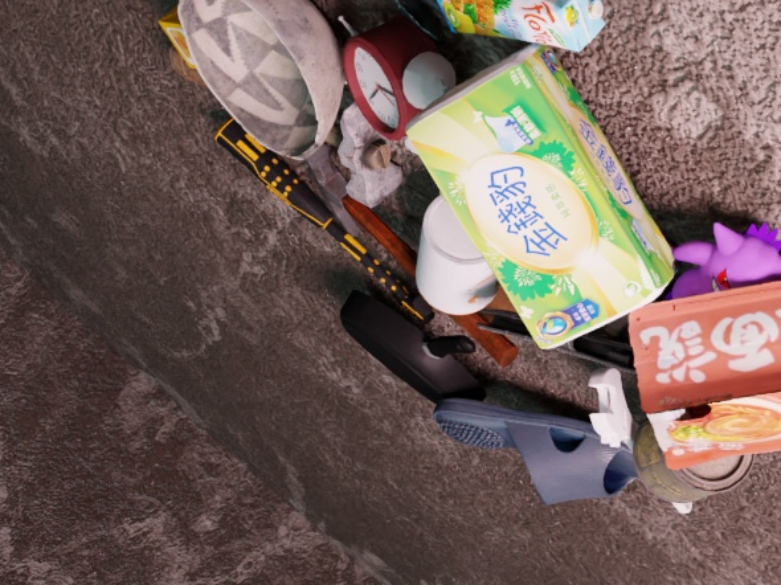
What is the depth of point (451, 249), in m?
1.090
